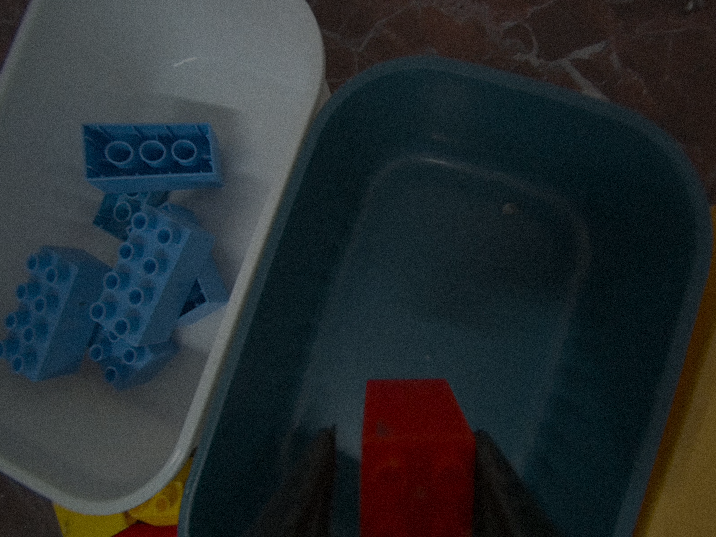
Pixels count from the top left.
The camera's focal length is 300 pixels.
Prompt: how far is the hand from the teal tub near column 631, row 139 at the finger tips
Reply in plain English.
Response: Looks like 0.14 meters.

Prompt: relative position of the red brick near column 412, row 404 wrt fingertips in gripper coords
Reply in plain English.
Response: The move is 0.00 meters to the right, 0.01 meters up and 0.00 meters forward.

